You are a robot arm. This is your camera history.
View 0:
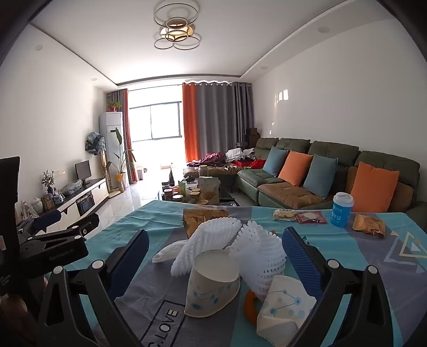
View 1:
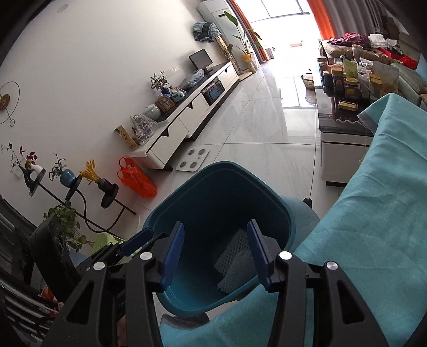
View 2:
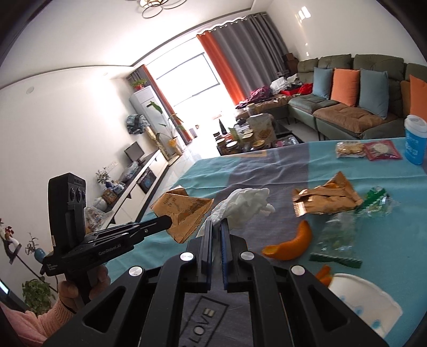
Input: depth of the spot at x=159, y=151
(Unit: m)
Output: about 2.964 m
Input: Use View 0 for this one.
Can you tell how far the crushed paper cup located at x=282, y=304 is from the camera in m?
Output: about 0.124 m
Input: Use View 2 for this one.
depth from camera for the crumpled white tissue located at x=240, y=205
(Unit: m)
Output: about 0.125 m
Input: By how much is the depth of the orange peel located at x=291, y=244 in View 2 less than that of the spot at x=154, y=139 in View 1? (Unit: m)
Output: 1.220 m
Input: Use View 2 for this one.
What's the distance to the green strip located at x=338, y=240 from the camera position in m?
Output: about 0.126 m
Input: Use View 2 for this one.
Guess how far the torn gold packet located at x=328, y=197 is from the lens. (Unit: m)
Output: about 0.169 m
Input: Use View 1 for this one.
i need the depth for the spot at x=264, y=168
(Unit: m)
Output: about 1.092 m
